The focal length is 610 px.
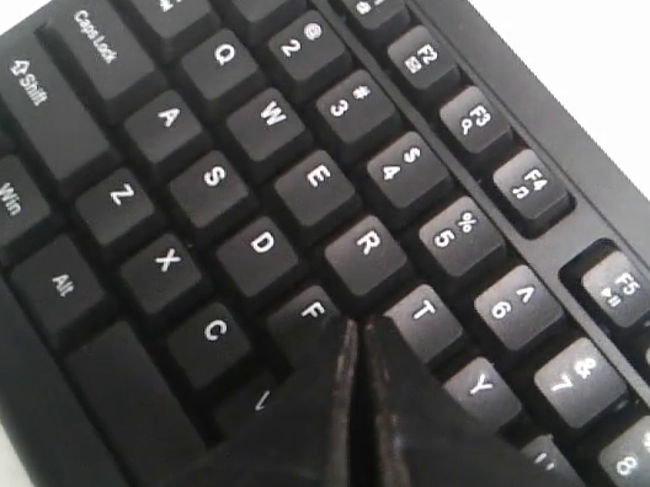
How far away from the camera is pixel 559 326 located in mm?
127

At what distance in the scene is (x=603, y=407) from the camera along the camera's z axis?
122 mm

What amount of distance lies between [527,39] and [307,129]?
0.070 m

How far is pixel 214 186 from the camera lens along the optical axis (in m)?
0.138

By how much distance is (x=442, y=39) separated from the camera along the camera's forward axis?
0.141 m

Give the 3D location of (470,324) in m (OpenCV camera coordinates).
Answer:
(0.031, 0.017, 0.130)

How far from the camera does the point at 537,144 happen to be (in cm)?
13.5

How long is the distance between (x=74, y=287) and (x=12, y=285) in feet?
0.053

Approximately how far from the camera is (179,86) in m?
0.146

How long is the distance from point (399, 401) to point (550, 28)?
124 millimetres

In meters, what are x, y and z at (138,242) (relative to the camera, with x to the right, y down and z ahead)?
(-0.042, 0.000, 0.139)

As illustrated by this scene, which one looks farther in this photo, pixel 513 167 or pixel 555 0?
pixel 555 0

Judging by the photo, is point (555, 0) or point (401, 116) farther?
point (555, 0)

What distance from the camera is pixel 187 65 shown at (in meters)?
0.144

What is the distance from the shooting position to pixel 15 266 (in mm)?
143

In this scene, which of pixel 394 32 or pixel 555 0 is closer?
pixel 394 32

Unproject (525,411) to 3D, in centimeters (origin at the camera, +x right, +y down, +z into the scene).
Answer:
(4.1, 3.4, 12.4)

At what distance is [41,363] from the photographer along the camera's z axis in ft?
0.457

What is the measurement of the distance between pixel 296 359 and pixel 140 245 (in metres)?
0.044

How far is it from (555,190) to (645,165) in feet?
0.136
